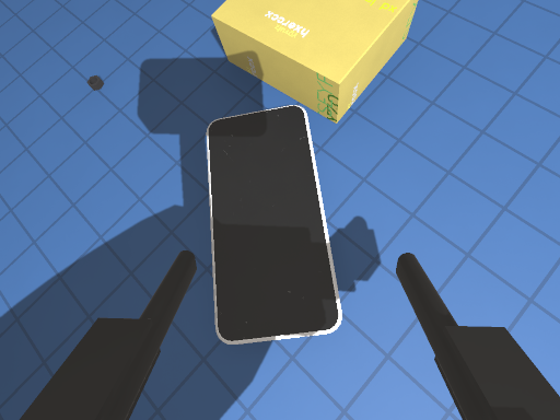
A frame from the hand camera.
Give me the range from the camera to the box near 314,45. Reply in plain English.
Close to 16.8 cm.
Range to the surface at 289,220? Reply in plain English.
Depth: 17.1 cm.
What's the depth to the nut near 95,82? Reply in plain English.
Somewhere near 23.5 cm.
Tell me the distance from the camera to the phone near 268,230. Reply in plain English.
Depth: 17.1 cm.
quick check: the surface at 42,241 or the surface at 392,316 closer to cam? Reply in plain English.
That would be the surface at 392,316.
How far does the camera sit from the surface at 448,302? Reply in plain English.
15.4 cm, roughly.
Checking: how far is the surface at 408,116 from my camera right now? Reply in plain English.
It's 19.0 cm away.
